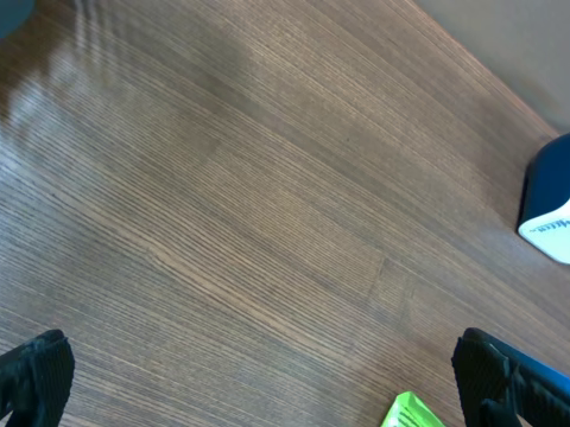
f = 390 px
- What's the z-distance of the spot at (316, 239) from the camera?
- From the lens, the spot at (316, 239) is about 29.9 centimetres away.
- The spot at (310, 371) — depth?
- Along the camera's viewing axis, the spot at (310, 371) is 27.2 centimetres out.
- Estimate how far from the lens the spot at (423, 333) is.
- The distance from the camera to the spot at (423, 333) is 32.3 centimetres.
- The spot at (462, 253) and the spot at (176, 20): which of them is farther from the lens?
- Of the spot at (462, 253) and the spot at (176, 20), the one with the larger depth is the spot at (462, 253).
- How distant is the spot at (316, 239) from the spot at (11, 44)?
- Between the spot at (11, 44) and the spot at (316, 239), the distance is 24.4 centimetres.
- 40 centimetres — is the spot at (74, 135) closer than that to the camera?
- Yes.
